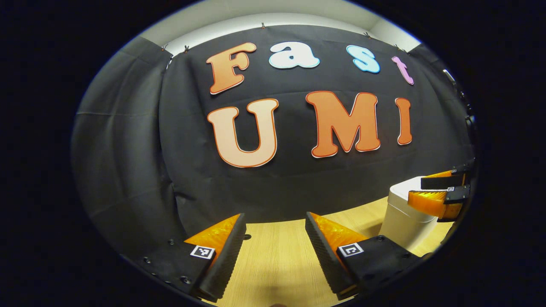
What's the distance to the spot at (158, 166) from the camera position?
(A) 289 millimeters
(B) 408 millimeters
(B)
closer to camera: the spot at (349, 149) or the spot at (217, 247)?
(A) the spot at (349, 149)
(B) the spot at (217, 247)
(B)
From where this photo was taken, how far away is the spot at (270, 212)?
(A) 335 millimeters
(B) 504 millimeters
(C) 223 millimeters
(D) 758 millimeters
(B)
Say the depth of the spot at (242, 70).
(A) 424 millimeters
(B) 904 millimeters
(A)
